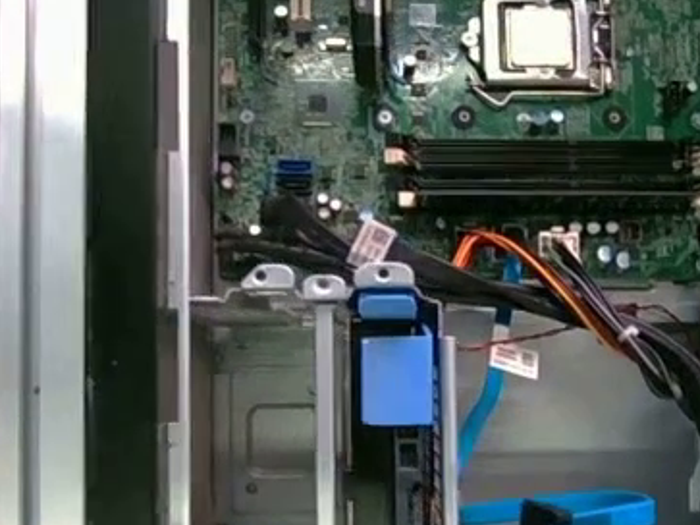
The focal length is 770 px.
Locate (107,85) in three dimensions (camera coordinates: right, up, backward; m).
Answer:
(-0.066, 0.048, -0.219)

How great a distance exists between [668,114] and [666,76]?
0.069 ft

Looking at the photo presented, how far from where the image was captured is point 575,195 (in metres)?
0.348

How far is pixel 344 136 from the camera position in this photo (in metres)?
0.378

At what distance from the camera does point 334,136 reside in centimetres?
37.9

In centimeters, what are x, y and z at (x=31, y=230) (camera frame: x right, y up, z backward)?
(-15.7, 1.5, -39.4)

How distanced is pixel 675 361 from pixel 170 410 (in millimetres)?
202

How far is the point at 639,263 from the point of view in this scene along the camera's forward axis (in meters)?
0.368

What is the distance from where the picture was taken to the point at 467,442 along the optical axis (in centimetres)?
31.4

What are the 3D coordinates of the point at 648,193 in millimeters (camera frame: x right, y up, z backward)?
(135, 31, -341)

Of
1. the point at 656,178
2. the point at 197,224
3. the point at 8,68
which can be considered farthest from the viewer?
the point at 8,68

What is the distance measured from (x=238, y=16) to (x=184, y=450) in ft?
0.802

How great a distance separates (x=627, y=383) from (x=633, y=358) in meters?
0.077

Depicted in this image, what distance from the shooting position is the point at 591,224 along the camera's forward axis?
0.360 m

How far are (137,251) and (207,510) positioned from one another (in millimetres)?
175

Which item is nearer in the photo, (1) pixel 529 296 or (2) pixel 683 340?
(1) pixel 529 296

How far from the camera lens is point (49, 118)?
0.402 metres

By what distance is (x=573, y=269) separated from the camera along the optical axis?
1.069ft

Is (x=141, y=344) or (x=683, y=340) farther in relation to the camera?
(x=683, y=340)

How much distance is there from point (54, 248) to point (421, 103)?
7.67 inches

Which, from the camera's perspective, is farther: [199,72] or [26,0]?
[26,0]

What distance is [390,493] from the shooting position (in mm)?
224

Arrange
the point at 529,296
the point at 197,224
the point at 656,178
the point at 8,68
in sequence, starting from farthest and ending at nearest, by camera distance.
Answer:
1. the point at 8,68
2. the point at 656,178
3. the point at 197,224
4. the point at 529,296
